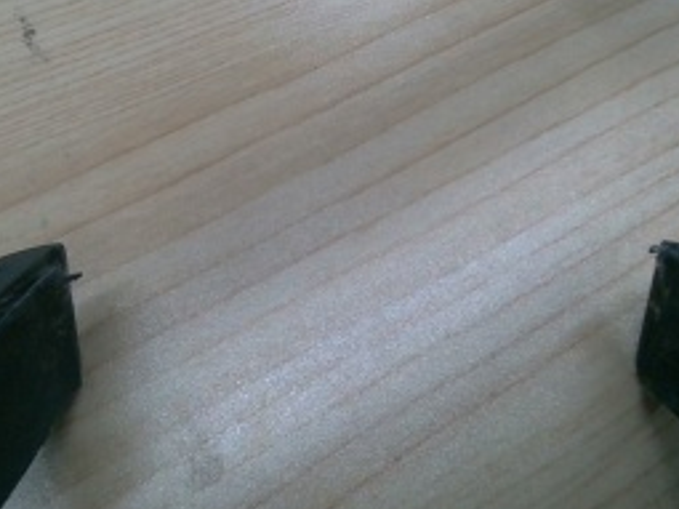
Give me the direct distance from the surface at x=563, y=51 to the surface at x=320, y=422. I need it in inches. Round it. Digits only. 4
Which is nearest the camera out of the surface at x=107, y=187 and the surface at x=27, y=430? surface at x=27, y=430
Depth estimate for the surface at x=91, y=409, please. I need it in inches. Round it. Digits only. 4
